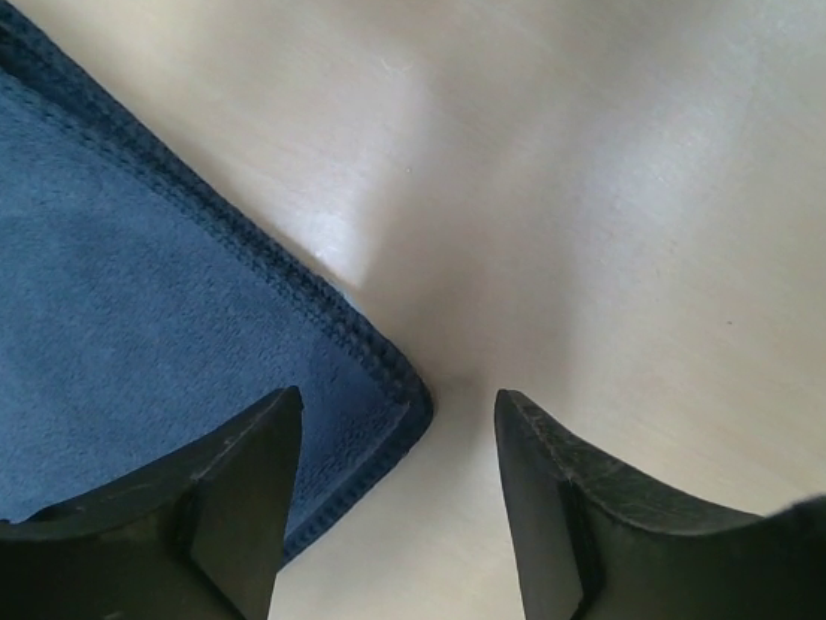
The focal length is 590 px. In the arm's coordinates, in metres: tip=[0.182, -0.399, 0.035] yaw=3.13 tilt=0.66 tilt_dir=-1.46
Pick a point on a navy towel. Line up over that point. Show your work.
Navy towel: pixel (118, 312)
Going straight down, the gripper lands at: (402, 383)
Error right in the image ≈ -0.078 m
Error up in the image ≈ 0.019 m
Image right, in the arm's axes = (cos(yaw), sin(yaw)) = (cos(3.13), sin(3.13)) = (-1.000, 0.012)
Image up, in the arm's axes = (-sin(yaw), cos(yaw)) = (-0.012, -1.000)
Move = error right · image right + error up · image up = -0.078 · (-1.000, 0.012) + 0.019 · (-0.012, -1.000) = (0.078, -0.020) m
Goal = tip + move = (0.182, -0.399) + (0.078, -0.020) = (0.260, -0.419) m
Length of the move = √(0.078² + (-0.020)²) = 0.081 m
Lined up to begin with (within 0.02 m)? 0.081 ≥ 0.02, so no
